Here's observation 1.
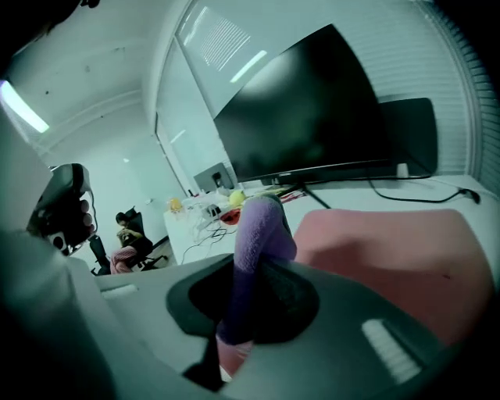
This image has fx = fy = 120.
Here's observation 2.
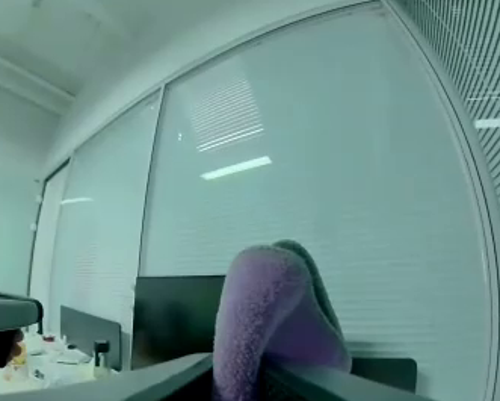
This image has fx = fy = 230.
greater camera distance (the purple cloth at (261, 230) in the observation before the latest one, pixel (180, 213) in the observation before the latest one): pixel (180, 213) in the observation before the latest one
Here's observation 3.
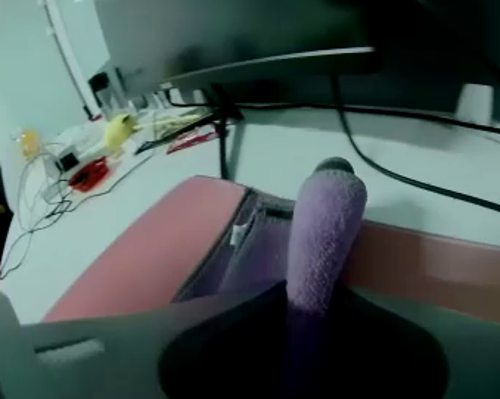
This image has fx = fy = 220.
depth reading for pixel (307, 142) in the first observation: 0.318 meters
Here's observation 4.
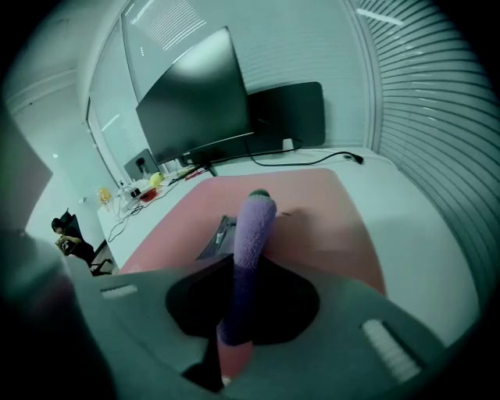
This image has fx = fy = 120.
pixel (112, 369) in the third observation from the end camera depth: 0.825 meters
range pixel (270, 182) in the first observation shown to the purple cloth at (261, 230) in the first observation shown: 0.628 meters
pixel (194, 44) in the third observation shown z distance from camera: 0.231 meters
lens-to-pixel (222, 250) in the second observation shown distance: 0.839 meters
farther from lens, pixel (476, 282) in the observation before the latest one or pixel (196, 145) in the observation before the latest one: pixel (196, 145) in the observation before the latest one
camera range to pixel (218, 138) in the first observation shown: 0.855 meters
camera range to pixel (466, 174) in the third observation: 0.148 meters
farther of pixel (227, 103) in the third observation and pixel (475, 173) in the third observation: pixel (227, 103) in the third observation
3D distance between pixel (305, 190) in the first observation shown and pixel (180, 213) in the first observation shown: 0.854 meters
